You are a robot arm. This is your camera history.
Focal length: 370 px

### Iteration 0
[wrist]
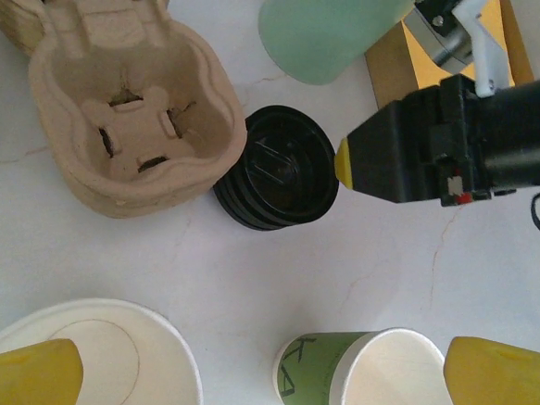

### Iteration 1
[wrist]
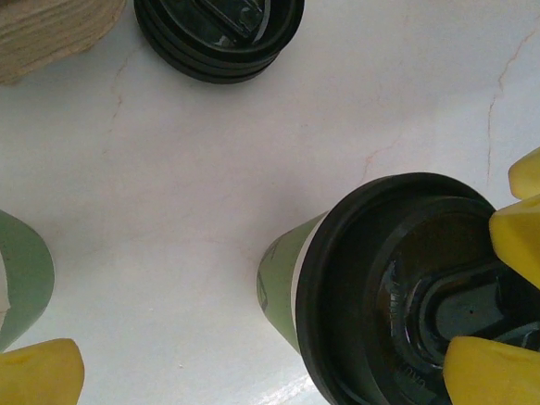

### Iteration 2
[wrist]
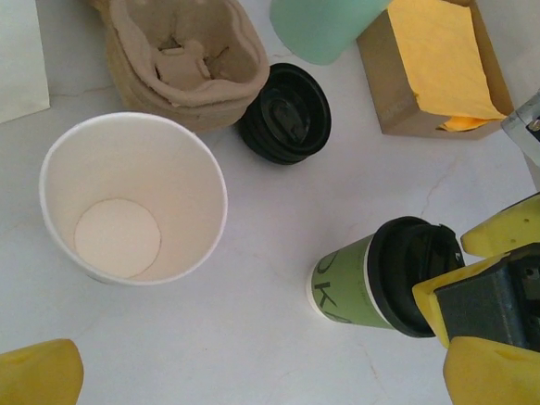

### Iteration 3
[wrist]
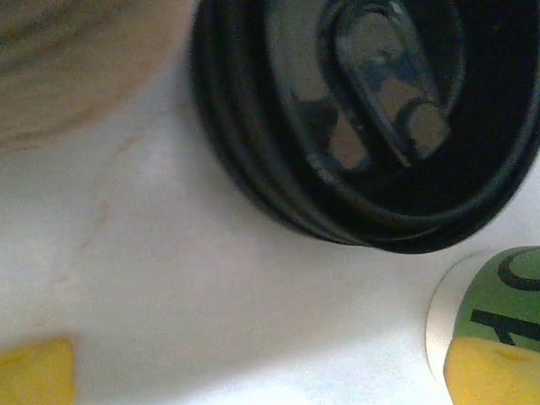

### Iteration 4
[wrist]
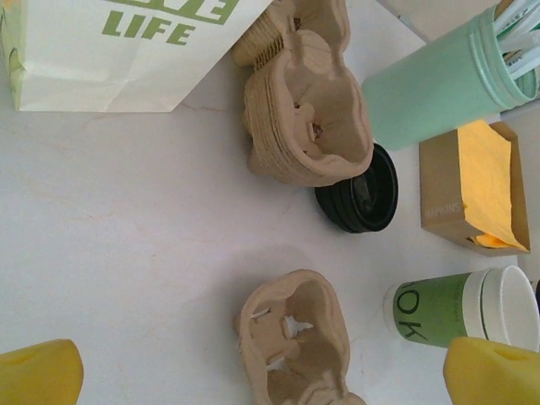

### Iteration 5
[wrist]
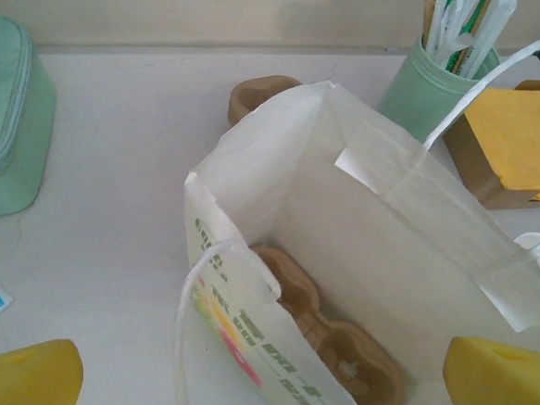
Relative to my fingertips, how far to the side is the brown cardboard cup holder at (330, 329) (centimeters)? right by 7.1 cm
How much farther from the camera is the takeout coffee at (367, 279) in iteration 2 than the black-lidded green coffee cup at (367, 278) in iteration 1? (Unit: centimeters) 14.6 cm
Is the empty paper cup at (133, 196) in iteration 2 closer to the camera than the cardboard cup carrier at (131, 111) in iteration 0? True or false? false
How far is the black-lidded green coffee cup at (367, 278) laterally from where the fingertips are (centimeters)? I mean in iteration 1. right by 2.9 cm
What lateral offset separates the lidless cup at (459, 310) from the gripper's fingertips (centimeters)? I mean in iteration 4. right by 18.7 cm
